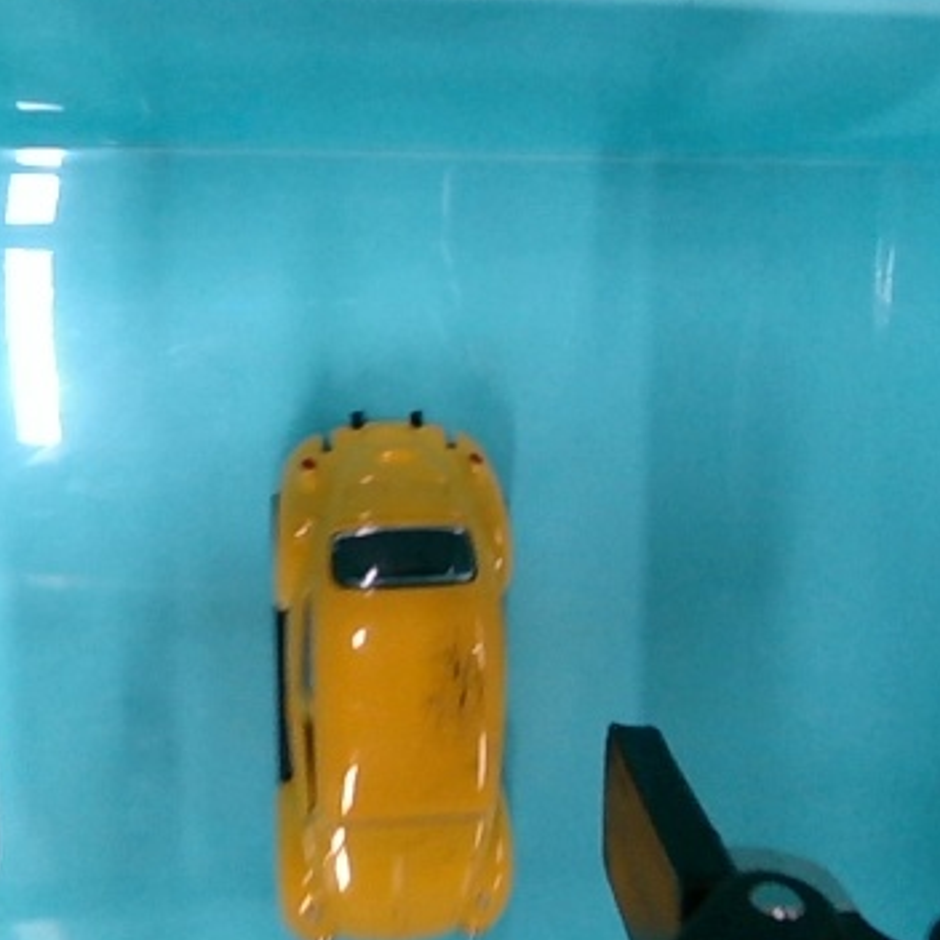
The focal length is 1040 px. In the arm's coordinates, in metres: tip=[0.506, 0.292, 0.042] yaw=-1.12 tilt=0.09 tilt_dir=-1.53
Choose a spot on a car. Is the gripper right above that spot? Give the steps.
Car: pixel (393, 679)
Spot straight below the gripper: (300, 721)
Gap right in the picture ~ 0.015 m
Gap up in the picture ~ 0.010 m
Picture right, in the arm's axes = (cos(yaw), sin(yaw)) = (cos(-1.12), sin(-1.12)) = (0.436, -0.900)
Picture up, in the arm's axes = (-sin(yaw), cos(yaw)) = (0.900, 0.436)
Move = gap right * picture right + gap up * picture up = 0.015 * (0.436, -0.900) + 0.010 * (0.900, 0.436) = (0.016, -0.009) m
Goal = tip + move = (0.506, 0.292) + (0.016, -0.009) = (0.522, 0.283) m
Length of the move = sqrt(0.016**2 + (-0.009)**2) = 0.018 m
Lined up (within 0.02 m)? 0.018 < 0.02, so yes
